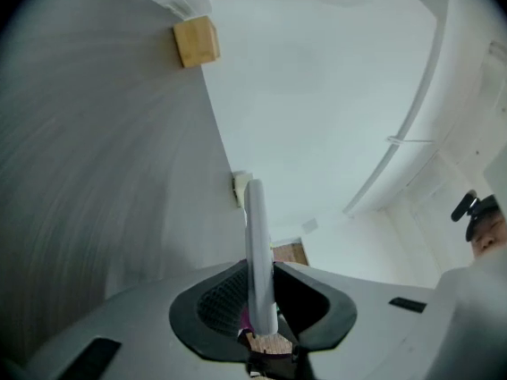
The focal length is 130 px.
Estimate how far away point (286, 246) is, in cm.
200.2
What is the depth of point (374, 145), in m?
0.83
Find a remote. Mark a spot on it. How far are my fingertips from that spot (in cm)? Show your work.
Where the fingertips would meet: at (266, 259), depth ~ 11.0 cm
Remote: at (257, 239), depth ~ 11.0 cm
Forward = object depth - fingertip depth = 11.0 - 11.0 = 0.0 cm
Right of the fingertips ~ -0.8 cm
Down from the fingertips ~ -1.8 cm
Straight-line distance = sqrt(forward**2 + right**2 + down**2) = sqrt(0.0**2 + (-0.8)**2 + (-1.8)**2) = 2.0 cm
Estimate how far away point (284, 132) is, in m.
0.69
